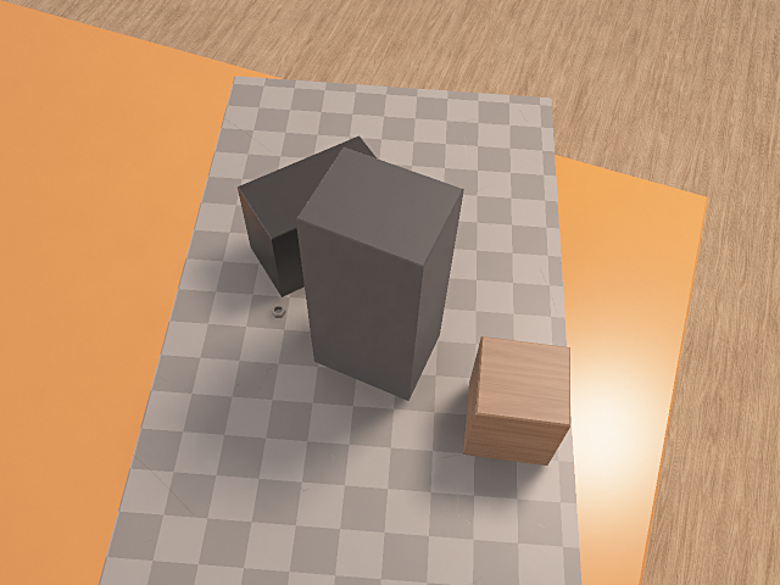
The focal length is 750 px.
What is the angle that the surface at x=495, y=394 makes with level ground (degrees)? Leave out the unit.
0
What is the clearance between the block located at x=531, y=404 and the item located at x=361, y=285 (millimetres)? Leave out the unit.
35
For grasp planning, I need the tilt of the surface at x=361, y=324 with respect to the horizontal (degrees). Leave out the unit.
90
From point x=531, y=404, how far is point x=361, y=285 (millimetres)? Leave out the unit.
134
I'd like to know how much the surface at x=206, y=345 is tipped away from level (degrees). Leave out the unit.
0
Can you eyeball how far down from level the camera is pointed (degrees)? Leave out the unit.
57
